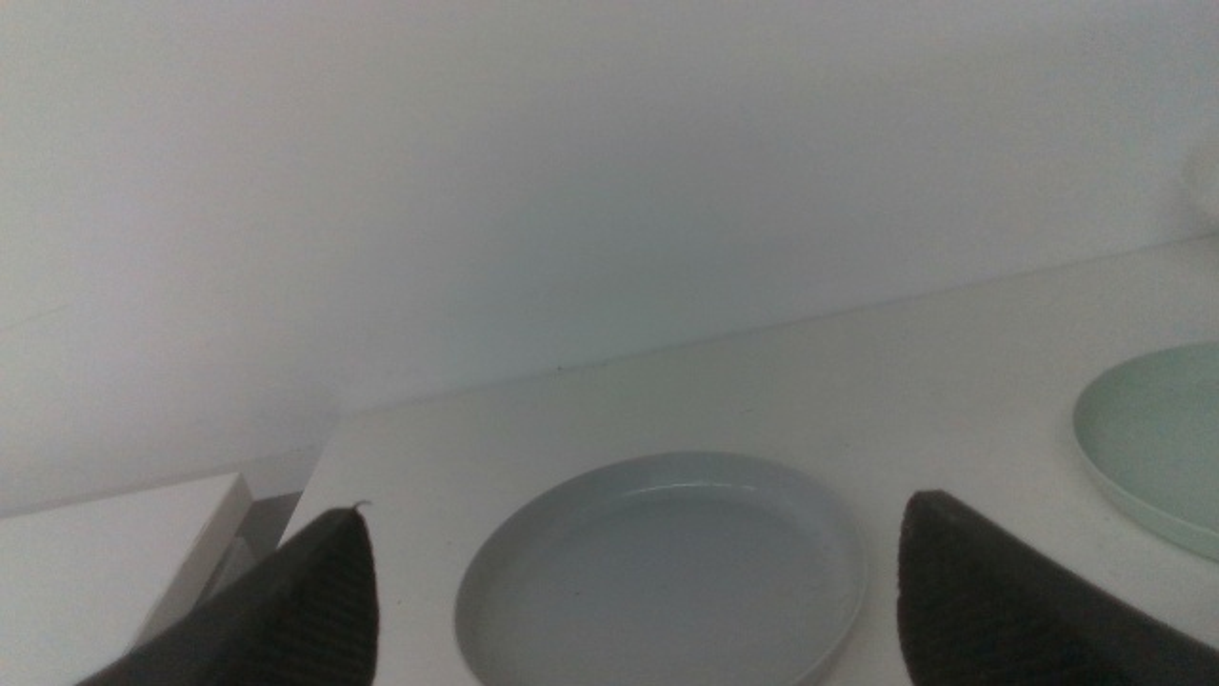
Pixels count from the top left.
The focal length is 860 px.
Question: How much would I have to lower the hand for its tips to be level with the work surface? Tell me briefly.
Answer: The tips are 19.5 centimetres up.

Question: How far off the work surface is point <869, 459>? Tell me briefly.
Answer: Its height is 0.0 centimetres.

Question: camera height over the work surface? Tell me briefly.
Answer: The camera is at 27.1 centimetres.

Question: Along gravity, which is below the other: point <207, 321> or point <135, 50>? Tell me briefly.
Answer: It's point <207, 321>.

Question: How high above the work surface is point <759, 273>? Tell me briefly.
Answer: It's 4.3 centimetres up.

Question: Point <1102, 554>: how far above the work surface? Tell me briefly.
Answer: It's 0.0 centimetres up.

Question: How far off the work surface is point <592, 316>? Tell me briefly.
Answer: Its height is 3.8 centimetres.

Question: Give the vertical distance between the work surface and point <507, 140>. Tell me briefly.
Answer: Its height is 17.8 centimetres.

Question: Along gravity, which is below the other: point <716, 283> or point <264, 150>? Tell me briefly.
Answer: It's point <716, 283>.

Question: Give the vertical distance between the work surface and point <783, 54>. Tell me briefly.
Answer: It's 19.3 centimetres up.

